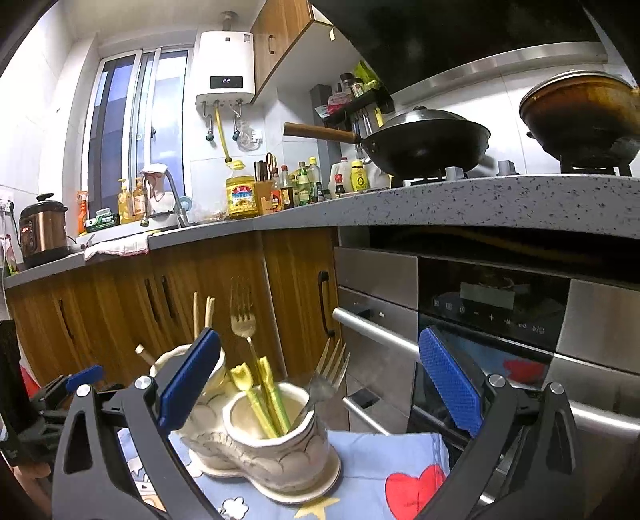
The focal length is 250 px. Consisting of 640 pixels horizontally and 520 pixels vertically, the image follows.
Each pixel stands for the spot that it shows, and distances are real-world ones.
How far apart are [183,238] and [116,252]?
0.247 m

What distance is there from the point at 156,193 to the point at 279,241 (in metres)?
0.724

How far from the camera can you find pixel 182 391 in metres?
0.068

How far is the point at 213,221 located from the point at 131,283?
569 mm

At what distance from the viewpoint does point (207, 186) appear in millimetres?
1250

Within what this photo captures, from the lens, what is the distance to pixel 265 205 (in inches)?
49.06

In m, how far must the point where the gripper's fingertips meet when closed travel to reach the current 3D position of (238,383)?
0.135

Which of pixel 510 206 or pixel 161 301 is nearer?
pixel 510 206

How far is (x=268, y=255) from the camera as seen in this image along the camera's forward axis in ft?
2.784

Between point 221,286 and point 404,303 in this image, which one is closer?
point 404,303

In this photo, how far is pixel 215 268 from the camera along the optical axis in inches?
31.98

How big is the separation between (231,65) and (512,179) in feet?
5.138

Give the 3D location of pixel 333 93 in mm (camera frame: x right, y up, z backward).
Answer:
(84, 881, -1069)

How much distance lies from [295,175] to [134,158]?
1.047 metres

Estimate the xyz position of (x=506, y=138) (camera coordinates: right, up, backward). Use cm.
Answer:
(58.0, 38.0, -51.6)

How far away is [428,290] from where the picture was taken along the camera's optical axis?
0.289 m

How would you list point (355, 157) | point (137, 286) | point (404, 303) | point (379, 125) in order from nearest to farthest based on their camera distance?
point (404, 303)
point (137, 286)
point (379, 125)
point (355, 157)

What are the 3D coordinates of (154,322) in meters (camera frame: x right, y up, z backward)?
(-0.572, -0.210, -0.711)

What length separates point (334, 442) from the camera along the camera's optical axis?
0.245 meters

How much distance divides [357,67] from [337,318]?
41.79 inches

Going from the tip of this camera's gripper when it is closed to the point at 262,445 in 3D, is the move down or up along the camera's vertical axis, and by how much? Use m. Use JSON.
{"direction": "down", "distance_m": 0.100}

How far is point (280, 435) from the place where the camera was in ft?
0.590

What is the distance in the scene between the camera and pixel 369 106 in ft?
3.019

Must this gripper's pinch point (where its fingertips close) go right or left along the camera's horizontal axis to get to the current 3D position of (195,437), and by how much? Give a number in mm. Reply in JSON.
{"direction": "left", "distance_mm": 114}

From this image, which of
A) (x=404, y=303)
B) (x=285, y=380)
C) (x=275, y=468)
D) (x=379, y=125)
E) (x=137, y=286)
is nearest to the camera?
(x=275, y=468)

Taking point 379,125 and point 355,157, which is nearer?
point 379,125

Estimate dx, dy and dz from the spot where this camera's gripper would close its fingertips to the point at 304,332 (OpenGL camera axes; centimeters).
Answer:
(-3.9, -16.5, -56.1)
